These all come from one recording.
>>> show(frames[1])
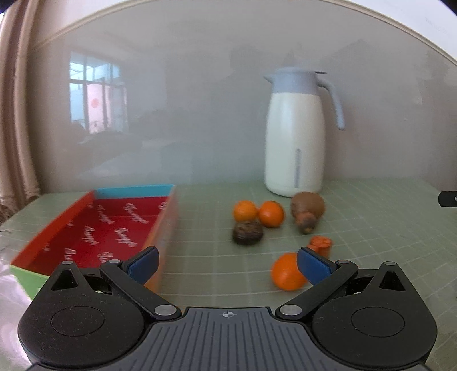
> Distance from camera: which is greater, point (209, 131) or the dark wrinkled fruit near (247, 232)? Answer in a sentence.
Of point (209, 131) and the dark wrinkled fruit near (247, 232), the one sitting further away is point (209, 131).
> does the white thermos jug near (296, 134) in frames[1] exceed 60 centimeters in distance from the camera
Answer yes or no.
No
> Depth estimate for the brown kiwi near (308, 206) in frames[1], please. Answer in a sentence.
The camera is separated from the brown kiwi near (308, 206) in frames[1] by 31.4 centimeters.
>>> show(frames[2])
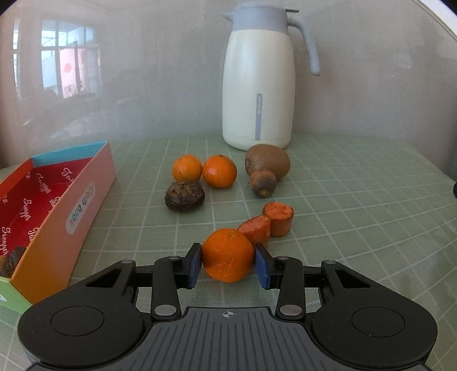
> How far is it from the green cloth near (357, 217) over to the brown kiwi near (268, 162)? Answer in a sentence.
The segment joining the green cloth near (357, 217) and the brown kiwi near (268, 162) has a length of 12.7 centimeters.
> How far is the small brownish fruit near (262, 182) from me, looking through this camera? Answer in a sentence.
The camera is separated from the small brownish fruit near (262, 182) by 23.5 centimeters.
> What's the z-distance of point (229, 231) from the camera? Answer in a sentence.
The distance between the camera and point (229, 231) comes out to 14.0 centimeters.
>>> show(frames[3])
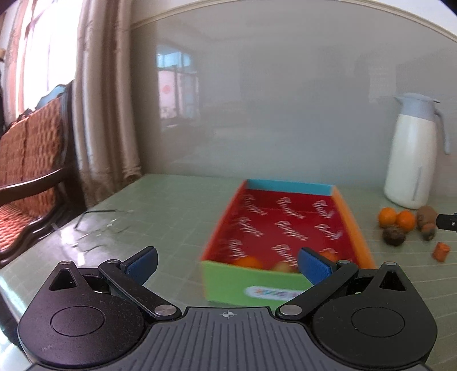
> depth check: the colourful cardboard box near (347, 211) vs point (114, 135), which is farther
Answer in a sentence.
Seen from the camera, of the colourful cardboard box near (347, 211) and point (114, 135) the further one is point (114, 135).
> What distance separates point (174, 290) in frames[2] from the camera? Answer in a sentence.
The z-distance from the camera to point (174, 290) in frames[2] is 7.3 centimeters.
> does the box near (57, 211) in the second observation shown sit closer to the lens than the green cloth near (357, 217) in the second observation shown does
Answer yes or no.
Yes
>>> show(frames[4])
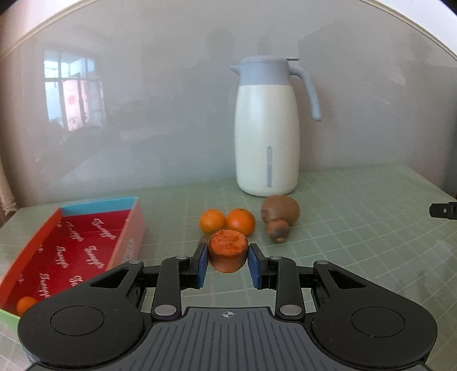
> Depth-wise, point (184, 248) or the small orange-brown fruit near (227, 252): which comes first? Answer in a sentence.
Comparing point (184, 248) with the small orange-brown fruit near (227, 252), the nearer to the camera is the small orange-brown fruit near (227, 252).
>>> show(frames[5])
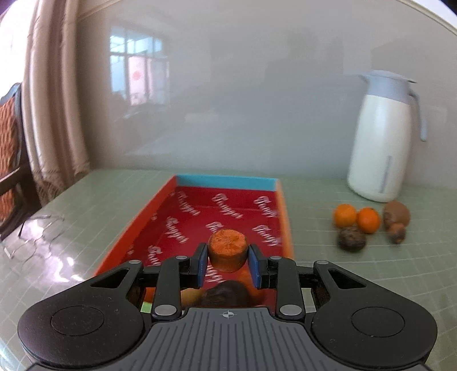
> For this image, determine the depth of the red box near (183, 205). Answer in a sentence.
As far as I can tell, the red box near (183, 205) is 36.4 centimeters from the camera.
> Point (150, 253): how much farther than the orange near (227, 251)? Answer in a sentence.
The range offset of point (150, 253) beyond the orange near (227, 251) is 13.2 centimeters.
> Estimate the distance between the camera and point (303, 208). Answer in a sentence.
Seen from the camera, point (303, 208) lies at a depth of 36.0 centimeters.
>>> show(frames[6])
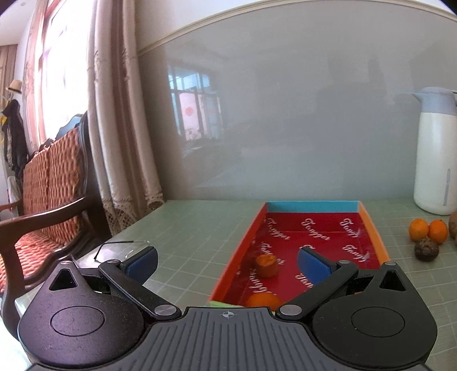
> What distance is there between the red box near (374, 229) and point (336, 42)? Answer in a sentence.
distance from the red box near (374, 229) to point (336, 42) is roughly 44.9 centimeters
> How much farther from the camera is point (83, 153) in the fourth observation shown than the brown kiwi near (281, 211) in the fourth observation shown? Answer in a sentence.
The depth of point (83, 153) in the fourth observation shown minus the depth of the brown kiwi near (281, 211) in the fourth observation shown comes out to 15.3 centimeters.
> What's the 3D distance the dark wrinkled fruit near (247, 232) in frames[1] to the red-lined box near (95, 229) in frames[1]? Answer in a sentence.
As the crow flies, the dark wrinkled fruit near (247, 232) in frames[1] to the red-lined box near (95, 229) in frames[1] is 26.5 centimeters.
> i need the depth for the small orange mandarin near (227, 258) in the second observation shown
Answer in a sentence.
The distance between the lens and the small orange mandarin near (227, 258) in the second observation shown is 12.6 centimeters.
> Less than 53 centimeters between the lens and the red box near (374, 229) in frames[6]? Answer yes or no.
Yes
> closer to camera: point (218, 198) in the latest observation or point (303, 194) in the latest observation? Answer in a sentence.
Out of point (218, 198) in the latest observation and point (303, 194) in the latest observation, closest to the camera is point (303, 194) in the latest observation.
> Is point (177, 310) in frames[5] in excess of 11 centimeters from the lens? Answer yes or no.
No
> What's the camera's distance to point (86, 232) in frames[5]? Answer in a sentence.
The distance from the camera to point (86, 232) in frames[5] is 29.4 centimeters.
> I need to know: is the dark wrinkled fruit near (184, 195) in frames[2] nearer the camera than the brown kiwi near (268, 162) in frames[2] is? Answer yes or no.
Yes
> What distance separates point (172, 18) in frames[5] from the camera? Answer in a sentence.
The estimated depth of point (172, 18) in frames[5] from the camera is 37.9 centimeters.
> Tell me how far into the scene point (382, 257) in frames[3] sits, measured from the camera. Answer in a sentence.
Point (382, 257) in frames[3] appears at a camera distance of 24.9 centimeters.
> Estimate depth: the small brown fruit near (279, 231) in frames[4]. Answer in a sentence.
The small brown fruit near (279, 231) in frames[4] has a depth from the camera of 27.9 centimeters.
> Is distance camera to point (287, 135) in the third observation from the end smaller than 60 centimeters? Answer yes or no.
Yes
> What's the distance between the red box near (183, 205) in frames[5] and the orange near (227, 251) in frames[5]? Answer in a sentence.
From the red box near (183, 205) in frames[5] to the orange near (227, 251) in frames[5] it is 25.2 centimeters.
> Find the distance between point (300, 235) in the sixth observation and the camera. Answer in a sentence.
The photo places point (300, 235) in the sixth observation at a depth of 35.1 centimeters.
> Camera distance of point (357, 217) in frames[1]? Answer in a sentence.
The estimated depth of point (357, 217) in frames[1] from the camera is 33.4 centimeters.
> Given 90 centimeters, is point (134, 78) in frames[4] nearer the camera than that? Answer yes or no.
Yes
